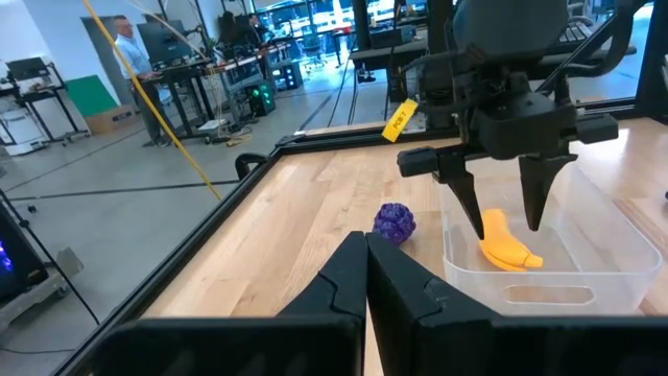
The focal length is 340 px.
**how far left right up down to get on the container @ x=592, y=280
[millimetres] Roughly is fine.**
Slide 162mm right and 78mm down.

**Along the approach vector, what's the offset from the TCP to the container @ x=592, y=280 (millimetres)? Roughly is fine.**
The container @ x=592, y=280 is 96mm ahead.

